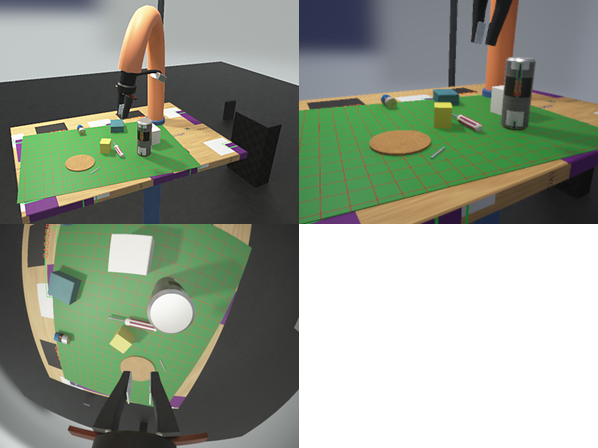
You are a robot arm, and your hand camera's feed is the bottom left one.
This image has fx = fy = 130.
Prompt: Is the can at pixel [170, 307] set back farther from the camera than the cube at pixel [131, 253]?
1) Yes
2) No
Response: 2

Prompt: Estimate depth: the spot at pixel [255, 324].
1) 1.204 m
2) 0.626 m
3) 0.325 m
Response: 1

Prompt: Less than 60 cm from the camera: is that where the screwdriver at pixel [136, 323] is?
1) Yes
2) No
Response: 1

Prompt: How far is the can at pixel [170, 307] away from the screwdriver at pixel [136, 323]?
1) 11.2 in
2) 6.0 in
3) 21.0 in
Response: 2

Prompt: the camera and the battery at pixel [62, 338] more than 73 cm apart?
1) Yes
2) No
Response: 2

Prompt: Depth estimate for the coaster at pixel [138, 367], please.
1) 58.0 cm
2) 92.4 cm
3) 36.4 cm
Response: 3

